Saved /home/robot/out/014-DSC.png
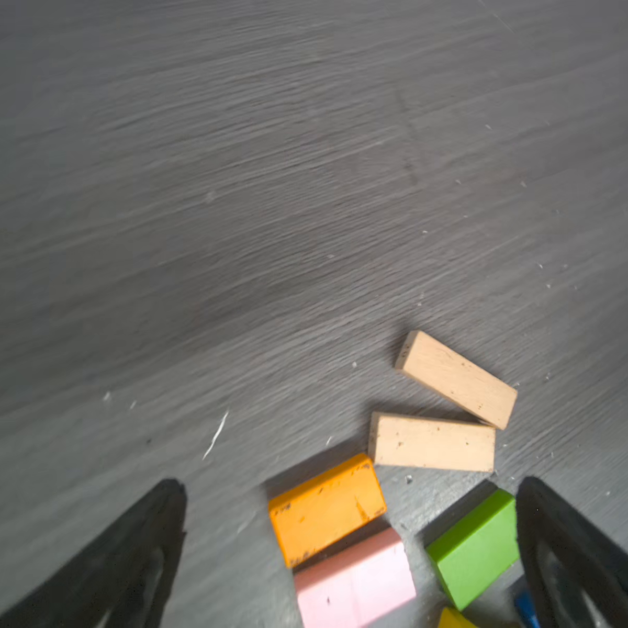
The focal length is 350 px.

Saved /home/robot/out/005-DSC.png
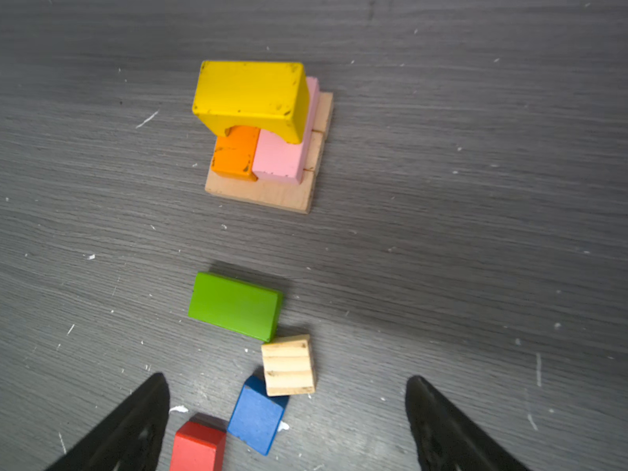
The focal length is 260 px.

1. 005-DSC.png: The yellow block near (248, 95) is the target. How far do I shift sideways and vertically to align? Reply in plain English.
Needs 2 cm to the left and 9 cm up to point at the yellow block near (248, 95).
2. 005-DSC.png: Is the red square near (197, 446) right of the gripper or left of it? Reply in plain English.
Left, judging by the image.
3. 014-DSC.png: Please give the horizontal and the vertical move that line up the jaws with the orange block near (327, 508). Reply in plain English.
The offset is 1 cm to the left and 8 cm down.
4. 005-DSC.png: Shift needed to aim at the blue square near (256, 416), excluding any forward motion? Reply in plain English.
Correction is 2 cm to the left and 8 cm down.
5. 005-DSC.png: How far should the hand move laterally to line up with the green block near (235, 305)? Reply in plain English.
It comes to 3 cm to the left.
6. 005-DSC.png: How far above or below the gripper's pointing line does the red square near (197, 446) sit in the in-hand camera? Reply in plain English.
Roughly 10 cm down.
